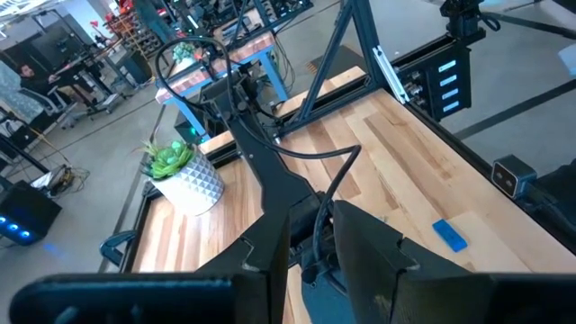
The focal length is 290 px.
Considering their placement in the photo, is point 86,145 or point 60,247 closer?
point 60,247

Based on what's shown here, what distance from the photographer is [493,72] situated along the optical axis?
1.982 m

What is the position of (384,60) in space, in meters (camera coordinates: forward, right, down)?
(0.700, 0.229, -0.250)

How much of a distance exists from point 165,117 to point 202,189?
149.79 inches

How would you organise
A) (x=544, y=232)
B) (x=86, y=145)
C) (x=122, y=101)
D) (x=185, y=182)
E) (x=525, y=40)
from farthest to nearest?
(x=122, y=101)
(x=86, y=145)
(x=525, y=40)
(x=185, y=182)
(x=544, y=232)

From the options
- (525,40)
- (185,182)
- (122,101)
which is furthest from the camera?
(122,101)

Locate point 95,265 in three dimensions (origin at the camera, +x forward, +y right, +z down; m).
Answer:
(2.281, -1.533, 0.803)

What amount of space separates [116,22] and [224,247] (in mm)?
6048

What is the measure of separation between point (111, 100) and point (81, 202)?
289.1 cm

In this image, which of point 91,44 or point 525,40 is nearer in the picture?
point 525,40

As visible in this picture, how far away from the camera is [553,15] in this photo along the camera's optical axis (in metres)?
2.150

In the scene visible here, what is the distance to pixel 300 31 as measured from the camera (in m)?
4.113

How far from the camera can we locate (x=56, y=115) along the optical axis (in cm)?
510.6

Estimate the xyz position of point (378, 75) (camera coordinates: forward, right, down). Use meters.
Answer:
(0.747, 0.227, -0.229)

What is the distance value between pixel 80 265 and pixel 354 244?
2978mm

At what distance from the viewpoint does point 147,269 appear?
64.7cm

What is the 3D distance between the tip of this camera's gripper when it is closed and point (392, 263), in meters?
0.048

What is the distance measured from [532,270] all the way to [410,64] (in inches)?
22.38

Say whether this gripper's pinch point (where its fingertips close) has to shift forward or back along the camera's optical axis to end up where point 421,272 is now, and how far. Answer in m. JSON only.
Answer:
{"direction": "back", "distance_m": 0.051}

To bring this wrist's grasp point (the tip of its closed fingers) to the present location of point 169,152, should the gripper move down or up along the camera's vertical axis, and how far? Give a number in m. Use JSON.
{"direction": "up", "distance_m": 0.046}

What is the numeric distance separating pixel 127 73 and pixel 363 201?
6.193m

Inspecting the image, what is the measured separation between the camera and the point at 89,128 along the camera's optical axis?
515.9 centimetres

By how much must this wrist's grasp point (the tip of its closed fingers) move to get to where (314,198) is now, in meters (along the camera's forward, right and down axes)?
(0.218, 0.017, 0.019)

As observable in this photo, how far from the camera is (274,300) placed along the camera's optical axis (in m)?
0.066

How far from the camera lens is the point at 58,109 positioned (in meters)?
5.069

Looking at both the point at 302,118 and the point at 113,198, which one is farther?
the point at 113,198

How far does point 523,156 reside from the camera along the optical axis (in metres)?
1.442
